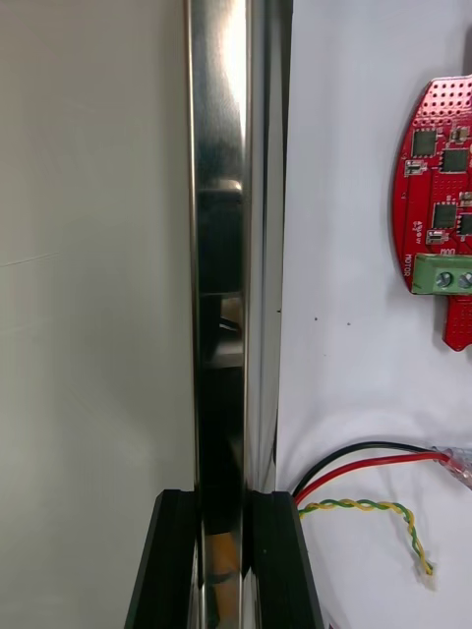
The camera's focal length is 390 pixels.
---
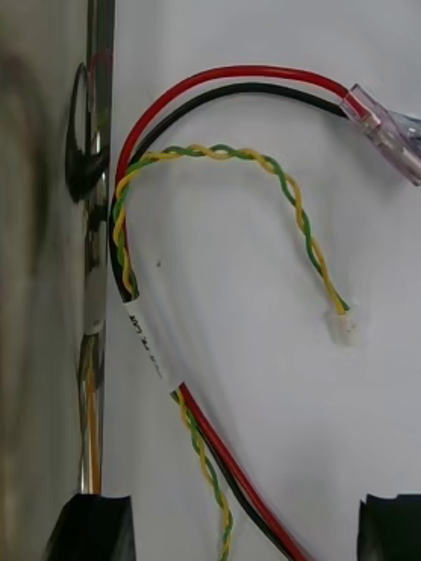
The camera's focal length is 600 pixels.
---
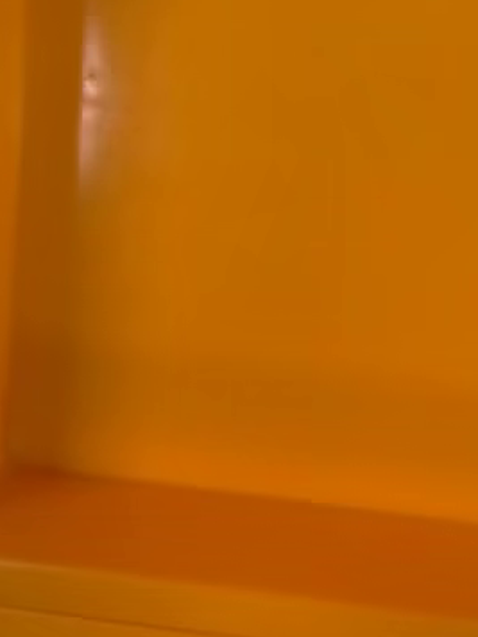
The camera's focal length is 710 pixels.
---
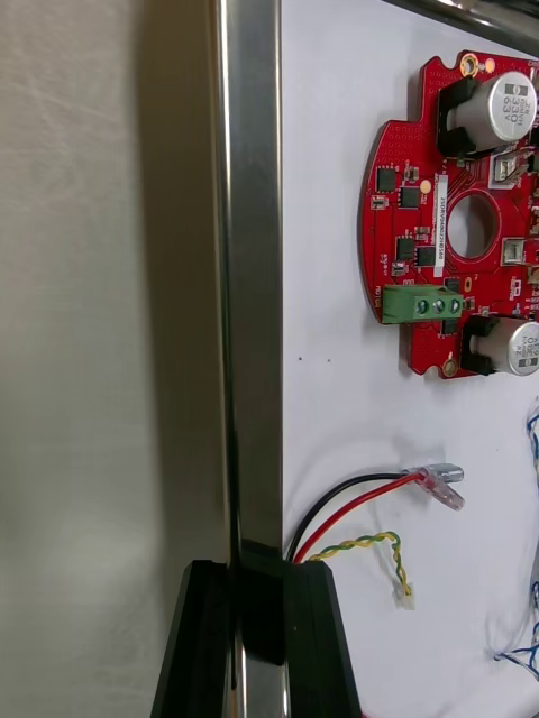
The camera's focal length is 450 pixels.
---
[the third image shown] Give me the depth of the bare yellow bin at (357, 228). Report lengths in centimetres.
24.7

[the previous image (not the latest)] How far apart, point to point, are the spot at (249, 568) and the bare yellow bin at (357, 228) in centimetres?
12.0

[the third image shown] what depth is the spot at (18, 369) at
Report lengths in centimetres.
26.3

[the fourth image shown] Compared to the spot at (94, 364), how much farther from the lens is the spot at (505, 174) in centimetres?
4.4

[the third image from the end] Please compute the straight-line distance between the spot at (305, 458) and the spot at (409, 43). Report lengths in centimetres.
9.8

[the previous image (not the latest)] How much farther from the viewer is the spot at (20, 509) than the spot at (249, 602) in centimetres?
3.6

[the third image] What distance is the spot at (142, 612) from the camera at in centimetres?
20.2

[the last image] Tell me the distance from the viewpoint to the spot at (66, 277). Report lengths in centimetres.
9.8

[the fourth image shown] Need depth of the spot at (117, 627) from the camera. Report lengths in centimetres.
11.8

